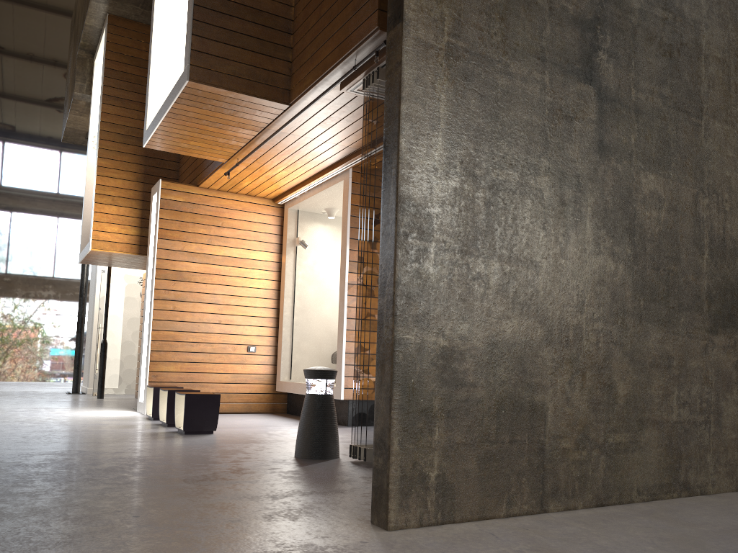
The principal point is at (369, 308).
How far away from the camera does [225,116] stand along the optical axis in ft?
20.2

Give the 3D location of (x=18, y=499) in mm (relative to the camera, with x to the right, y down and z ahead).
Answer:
(-1728, 942, 3146)

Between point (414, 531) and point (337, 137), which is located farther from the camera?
point (337, 137)

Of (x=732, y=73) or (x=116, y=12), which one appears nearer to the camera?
(x=732, y=73)

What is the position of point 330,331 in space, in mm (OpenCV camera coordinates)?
(-563, 339, 9321)

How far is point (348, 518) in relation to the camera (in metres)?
2.98

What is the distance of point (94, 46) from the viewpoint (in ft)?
34.1

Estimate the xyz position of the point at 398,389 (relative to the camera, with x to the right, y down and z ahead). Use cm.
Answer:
(13, 36, 284)

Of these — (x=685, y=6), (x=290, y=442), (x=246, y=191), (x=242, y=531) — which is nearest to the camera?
(x=242, y=531)

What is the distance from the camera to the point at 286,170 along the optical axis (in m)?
7.79

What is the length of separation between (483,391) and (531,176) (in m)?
1.16

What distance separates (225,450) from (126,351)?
7.93 m

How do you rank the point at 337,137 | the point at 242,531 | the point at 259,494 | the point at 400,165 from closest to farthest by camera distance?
the point at 242,531, the point at 400,165, the point at 259,494, the point at 337,137

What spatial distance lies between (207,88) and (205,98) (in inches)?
8.9

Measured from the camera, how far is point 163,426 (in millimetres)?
6790

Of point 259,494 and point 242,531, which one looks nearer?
point 242,531

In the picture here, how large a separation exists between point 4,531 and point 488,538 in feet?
6.48

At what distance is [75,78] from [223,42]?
645cm

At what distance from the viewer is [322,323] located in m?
9.27

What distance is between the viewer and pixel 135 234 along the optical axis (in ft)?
30.7

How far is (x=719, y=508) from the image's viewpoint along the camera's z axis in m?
3.50

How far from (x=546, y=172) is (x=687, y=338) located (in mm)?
1433

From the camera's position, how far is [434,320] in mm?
2959
